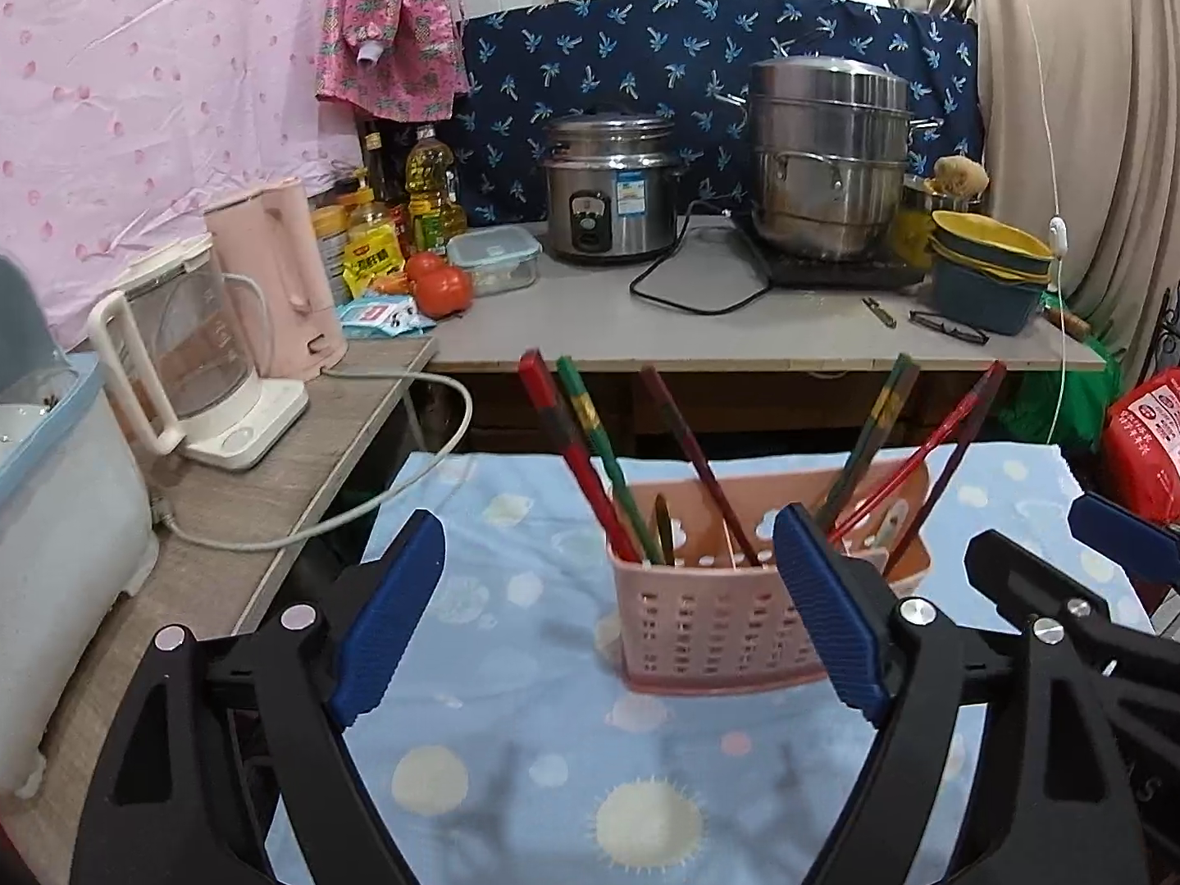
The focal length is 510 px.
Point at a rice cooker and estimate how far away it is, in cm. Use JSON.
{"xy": [609, 186], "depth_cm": 79.6}
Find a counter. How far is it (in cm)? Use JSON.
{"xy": [769, 334], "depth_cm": 64.6}
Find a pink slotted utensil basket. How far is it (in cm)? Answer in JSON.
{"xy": [720, 621], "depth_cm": 23.7}
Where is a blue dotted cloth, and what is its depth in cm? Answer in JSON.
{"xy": [523, 785], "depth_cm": 23.3}
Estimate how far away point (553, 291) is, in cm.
80.9
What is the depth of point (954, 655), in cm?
5.7
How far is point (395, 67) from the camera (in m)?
0.876
